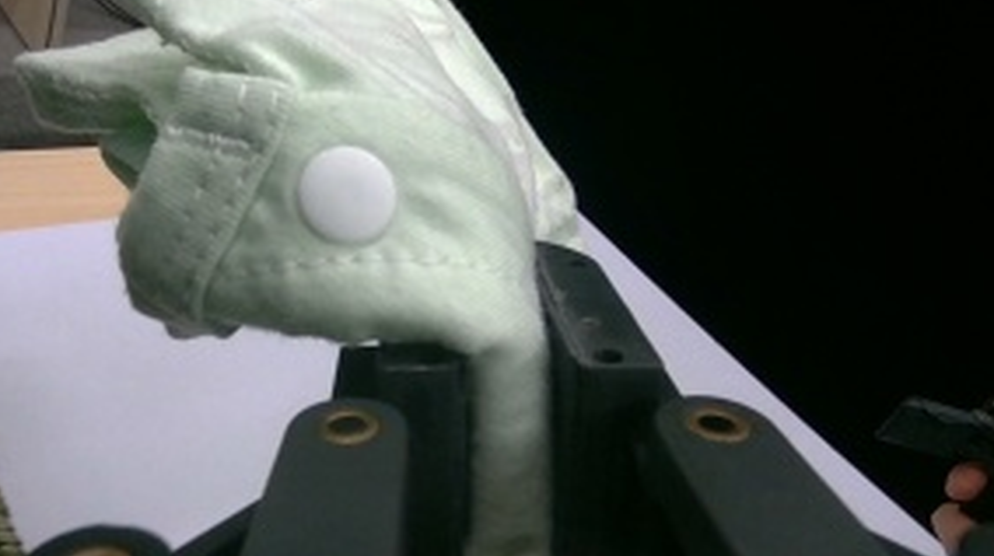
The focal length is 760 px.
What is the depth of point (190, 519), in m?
0.353
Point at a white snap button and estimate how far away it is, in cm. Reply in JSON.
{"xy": [351, 194], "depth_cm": 8.1}
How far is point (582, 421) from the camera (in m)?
0.079
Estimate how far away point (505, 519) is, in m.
0.084
